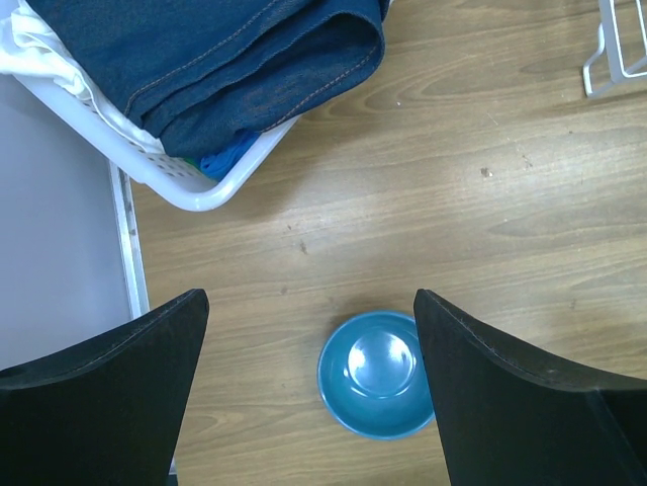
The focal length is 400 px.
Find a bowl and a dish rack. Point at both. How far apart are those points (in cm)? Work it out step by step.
Bowl: pixel (371, 379), depth ~ 38.9 cm
Dish rack: pixel (612, 41), depth ~ 32.4 cm
Gap in the image plane ~ 35.6 cm
Depth gap = 38.9 - 32.4 = 6.5 cm
Total distance = sqrt(gap in the image plane**2 + depth gap**2) = sqrt(35.6**2 + 6.5**2) = 36.2 cm
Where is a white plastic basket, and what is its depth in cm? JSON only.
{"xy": [169, 176], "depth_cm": 31.1}
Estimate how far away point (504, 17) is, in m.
0.381
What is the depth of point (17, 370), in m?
0.077
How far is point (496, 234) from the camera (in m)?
0.384
